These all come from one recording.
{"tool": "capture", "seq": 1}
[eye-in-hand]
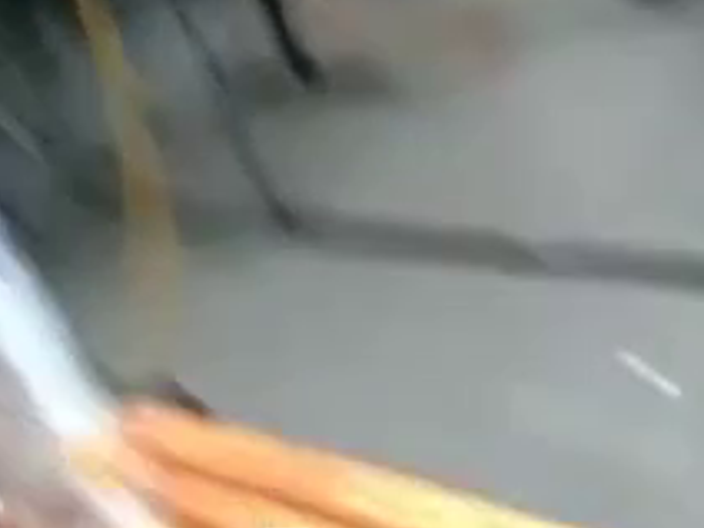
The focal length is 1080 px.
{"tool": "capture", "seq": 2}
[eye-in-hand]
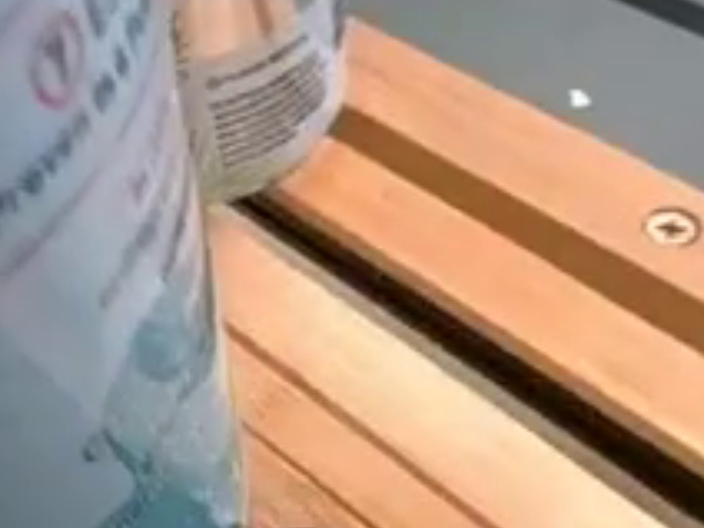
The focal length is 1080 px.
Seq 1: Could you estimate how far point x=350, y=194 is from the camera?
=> 9.4 feet
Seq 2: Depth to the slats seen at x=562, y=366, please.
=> 0.5 feet
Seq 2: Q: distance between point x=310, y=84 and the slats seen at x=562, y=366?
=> 0.2 feet
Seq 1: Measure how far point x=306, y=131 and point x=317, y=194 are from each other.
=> 1.4 feet
